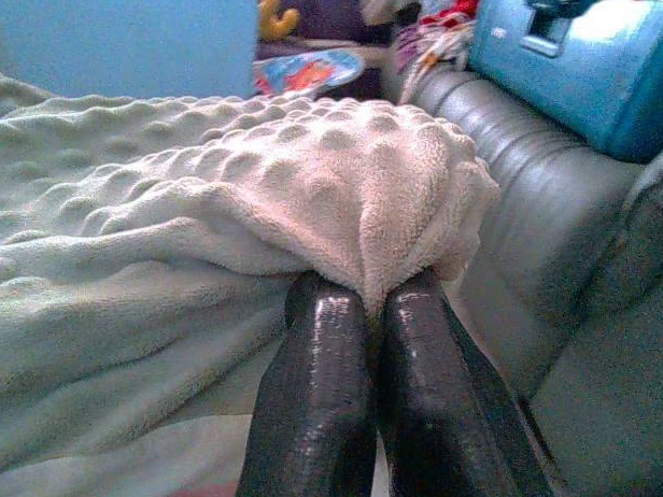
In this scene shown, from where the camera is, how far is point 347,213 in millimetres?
87

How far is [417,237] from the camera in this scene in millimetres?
83

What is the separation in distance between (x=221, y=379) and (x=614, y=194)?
533 millimetres

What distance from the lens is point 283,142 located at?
12.6 centimetres

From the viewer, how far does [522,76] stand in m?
0.79

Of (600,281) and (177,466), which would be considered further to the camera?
(600,281)

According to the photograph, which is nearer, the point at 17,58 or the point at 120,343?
the point at 120,343

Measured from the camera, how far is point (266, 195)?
0.320 feet

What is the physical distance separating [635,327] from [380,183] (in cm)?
54.8

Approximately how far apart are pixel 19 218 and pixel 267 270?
3.86 inches

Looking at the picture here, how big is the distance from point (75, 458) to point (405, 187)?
0.284 feet

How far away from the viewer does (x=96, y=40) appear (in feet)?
1.30

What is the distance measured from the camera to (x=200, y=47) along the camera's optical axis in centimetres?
40.8

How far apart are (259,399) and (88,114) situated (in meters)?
0.17

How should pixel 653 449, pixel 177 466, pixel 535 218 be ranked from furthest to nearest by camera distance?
pixel 535 218 → pixel 653 449 → pixel 177 466

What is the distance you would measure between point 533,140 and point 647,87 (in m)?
0.17

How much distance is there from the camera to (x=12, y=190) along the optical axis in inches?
6.18

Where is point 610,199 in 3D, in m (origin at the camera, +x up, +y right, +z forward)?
(0.056, 0.318, 0.498)

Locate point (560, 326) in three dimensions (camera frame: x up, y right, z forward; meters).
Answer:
(-0.108, 0.318, 0.609)

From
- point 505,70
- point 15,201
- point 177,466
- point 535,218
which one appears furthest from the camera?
point 505,70

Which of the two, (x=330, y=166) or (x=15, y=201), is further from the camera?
(x=15, y=201)

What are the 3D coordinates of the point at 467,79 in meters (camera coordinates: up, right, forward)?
(0.374, 0.300, 0.963)

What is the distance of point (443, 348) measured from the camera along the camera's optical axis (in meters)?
0.07
